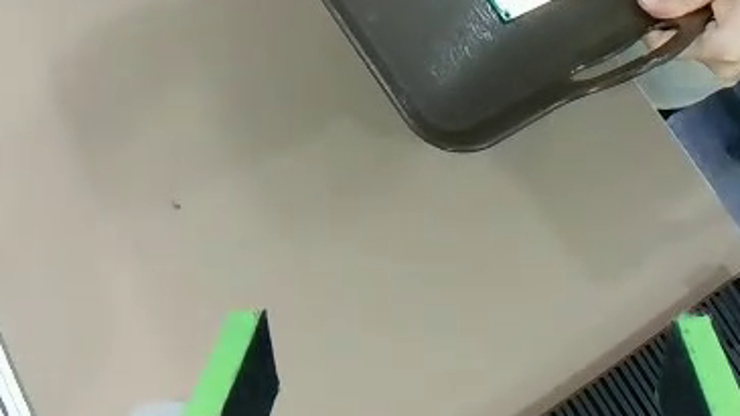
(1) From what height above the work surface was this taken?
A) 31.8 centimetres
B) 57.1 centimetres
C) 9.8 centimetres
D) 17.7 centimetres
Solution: B
